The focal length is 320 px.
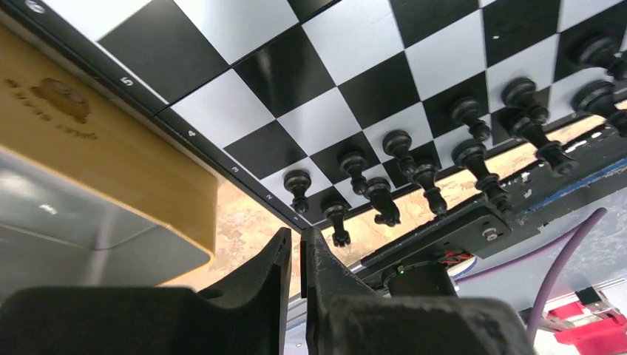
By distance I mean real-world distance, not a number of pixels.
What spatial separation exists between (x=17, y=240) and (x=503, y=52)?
0.29m

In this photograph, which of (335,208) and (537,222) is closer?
(335,208)

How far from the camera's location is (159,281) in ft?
0.58

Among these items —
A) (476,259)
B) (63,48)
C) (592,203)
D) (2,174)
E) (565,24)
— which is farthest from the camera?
(476,259)

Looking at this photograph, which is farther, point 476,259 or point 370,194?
point 476,259

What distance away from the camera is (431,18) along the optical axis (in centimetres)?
12.2

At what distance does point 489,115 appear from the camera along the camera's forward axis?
170mm

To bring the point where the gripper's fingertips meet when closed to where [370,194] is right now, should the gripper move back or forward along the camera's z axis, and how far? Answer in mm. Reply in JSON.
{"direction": "forward", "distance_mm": 45}

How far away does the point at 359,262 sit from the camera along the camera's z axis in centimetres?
33.1

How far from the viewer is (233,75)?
12.6cm

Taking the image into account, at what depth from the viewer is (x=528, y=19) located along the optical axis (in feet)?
0.43

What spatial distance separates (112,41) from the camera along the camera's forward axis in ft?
0.35

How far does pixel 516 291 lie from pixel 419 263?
0.28 meters

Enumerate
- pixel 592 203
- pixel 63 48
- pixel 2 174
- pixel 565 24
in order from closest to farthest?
pixel 63 48
pixel 565 24
pixel 2 174
pixel 592 203

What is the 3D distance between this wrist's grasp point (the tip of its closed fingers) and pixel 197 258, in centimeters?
6.4

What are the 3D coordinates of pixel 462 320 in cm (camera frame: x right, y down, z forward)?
(1.4, 1.4, 3.2)

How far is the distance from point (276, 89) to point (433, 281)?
0.809 ft

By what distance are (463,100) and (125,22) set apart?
0.474 feet

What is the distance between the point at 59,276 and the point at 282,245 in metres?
0.17

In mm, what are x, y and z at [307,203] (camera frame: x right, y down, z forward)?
(-6, 13, 185)

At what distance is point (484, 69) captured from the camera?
146mm

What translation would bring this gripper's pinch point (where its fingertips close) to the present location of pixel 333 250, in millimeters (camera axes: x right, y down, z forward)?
(22, 41, 151)

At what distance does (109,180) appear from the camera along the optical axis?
0.12 meters

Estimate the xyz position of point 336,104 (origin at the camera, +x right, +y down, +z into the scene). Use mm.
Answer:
(9, -35, 146)

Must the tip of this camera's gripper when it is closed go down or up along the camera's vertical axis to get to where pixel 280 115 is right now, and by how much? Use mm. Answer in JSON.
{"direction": "up", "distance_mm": 55}

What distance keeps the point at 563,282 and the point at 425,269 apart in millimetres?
351

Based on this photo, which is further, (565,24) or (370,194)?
(370,194)
